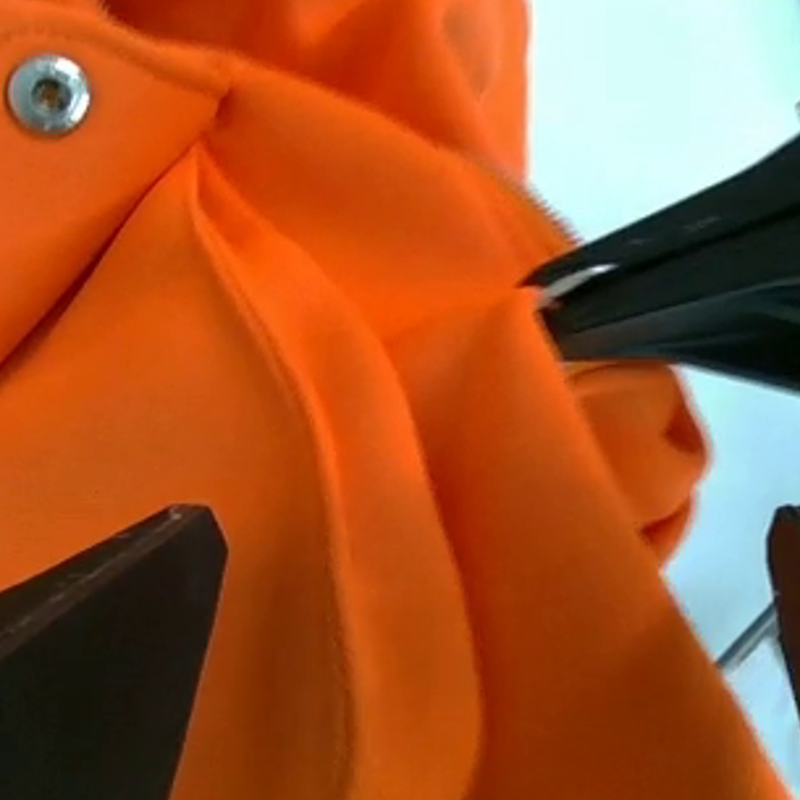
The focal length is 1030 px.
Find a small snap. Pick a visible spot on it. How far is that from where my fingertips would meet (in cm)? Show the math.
Where the fingertips would meet: at (489, 523), depth ≈ 14.9 cm
Small snap: at (45, 87), depth ≈ 18.8 cm
Forward = object depth - fingertip depth = 18.8 - 14.9 = 3.9 cm
Right of the fingertips ≈ -8.4 cm
Down from the fingertips ≈ -7.6 cm
Distance = √(forward² + right² + down²) = √(3.9² + (-8.4)² + (-7.6)²) = 12.0 cm
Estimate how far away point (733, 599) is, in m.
0.46
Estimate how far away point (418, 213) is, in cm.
21.2
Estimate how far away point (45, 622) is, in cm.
9.9
